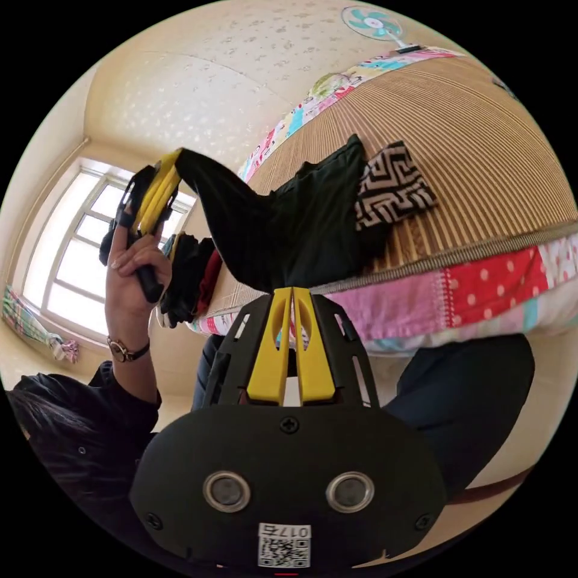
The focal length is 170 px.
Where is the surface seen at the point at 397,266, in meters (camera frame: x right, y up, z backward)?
(0.111, 0.029, -0.150)

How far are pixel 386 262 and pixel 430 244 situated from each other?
0.05 m

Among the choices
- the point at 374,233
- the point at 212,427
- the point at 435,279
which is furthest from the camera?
the point at 374,233

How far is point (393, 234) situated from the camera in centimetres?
15.9

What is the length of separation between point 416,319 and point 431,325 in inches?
0.67

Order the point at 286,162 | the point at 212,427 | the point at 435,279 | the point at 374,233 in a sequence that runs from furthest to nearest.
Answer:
the point at 286,162 → the point at 374,233 → the point at 435,279 → the point at 212,427

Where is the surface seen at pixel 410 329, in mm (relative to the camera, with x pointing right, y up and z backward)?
(126, -35, -146)

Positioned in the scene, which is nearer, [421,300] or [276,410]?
[276,410]

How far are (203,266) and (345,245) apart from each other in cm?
68.3

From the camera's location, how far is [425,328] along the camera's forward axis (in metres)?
0.13

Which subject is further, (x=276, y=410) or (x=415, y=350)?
(x=415, y=350)

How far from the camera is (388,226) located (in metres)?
0.16

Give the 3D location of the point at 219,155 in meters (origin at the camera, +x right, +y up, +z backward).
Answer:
(-0.745, 1.493, -1.353)

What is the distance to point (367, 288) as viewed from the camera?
0.17 m

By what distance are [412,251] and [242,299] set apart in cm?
37.0

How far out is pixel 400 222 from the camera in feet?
0.51

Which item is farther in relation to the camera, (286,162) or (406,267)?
(286,162)

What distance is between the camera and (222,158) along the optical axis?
1.39 m

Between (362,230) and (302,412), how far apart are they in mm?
186

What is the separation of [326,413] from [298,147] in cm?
73.4

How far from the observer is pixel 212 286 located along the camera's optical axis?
0.68 meters

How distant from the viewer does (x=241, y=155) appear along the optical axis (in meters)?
1.36

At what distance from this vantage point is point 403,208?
0.15 metres
